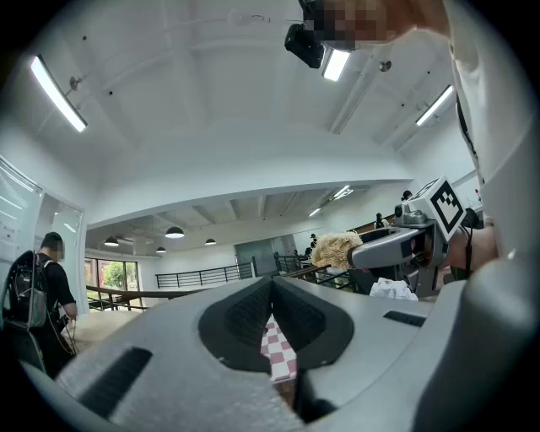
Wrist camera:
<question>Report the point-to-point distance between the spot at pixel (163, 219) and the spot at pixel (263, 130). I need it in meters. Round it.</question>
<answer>5.5 m.</answer>
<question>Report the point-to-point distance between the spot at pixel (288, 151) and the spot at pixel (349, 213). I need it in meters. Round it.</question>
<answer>5.7 m.</answer>
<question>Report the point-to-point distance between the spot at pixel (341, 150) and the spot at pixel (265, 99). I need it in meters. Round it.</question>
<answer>1.8 m.</answer>
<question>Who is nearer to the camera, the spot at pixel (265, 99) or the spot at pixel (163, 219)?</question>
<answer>The spot at pixel (265, 99).</answer>
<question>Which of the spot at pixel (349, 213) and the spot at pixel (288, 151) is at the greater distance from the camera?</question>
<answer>The spot at pixel (349, 213).</answer>
